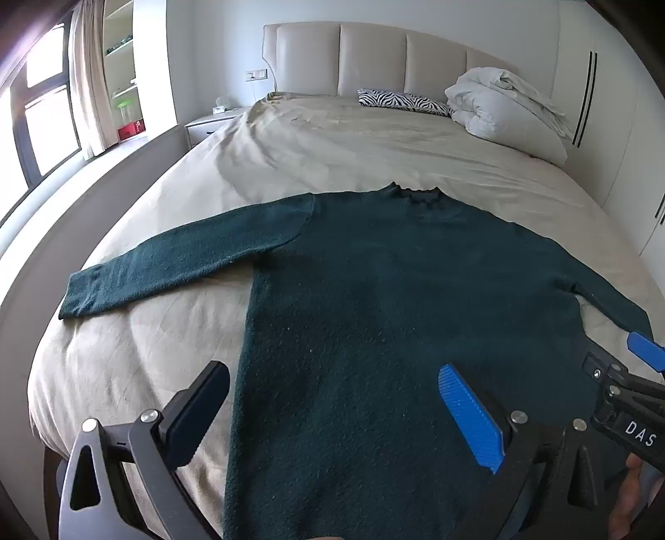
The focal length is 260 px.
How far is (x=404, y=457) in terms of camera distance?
17.5 centimetres

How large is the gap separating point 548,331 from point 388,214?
0.319m

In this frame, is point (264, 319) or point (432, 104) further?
point (432, 104)

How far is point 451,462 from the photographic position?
0.167 m

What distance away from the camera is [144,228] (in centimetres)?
38.7

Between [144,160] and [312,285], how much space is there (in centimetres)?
161.3

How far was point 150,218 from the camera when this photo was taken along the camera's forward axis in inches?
16.06

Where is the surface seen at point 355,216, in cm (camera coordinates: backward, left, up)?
(-39.6, -3.5, 11.0)

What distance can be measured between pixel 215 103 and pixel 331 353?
223.4 cm

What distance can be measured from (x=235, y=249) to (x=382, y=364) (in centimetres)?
23.3

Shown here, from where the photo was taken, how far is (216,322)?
25.9 centimetres

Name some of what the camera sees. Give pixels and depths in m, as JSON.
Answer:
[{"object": "dark green sweater", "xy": [374, 299], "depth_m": 0.288}, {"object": "beige bed", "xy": [333, 141], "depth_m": 0.674}]

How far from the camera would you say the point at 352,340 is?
25.2cm

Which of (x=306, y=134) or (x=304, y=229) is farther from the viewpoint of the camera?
(x=306, y=134)

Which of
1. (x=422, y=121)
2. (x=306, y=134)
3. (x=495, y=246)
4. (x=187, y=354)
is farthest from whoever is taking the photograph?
(x=422, y=121)

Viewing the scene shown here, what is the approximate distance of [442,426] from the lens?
0.192 meters

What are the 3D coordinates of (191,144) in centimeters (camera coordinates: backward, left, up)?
(-147.7, 107.6, 105.7)

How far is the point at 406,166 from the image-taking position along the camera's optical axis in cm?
56.7
